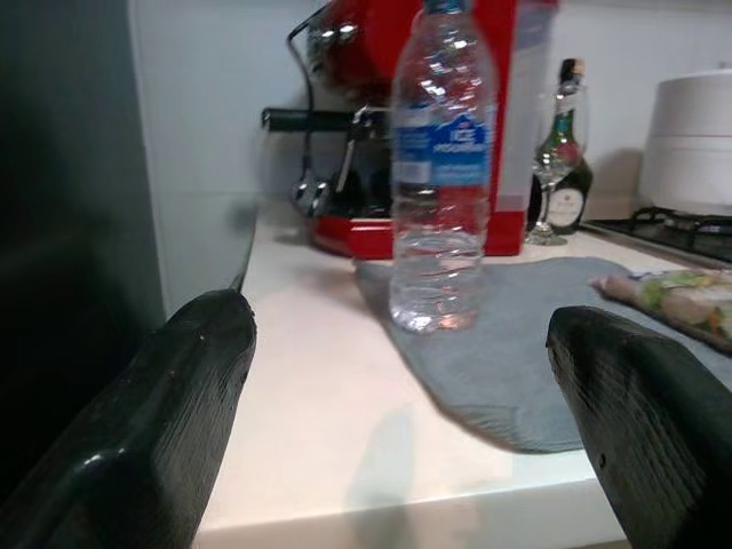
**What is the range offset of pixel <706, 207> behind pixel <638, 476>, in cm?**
roughly 50.8cm

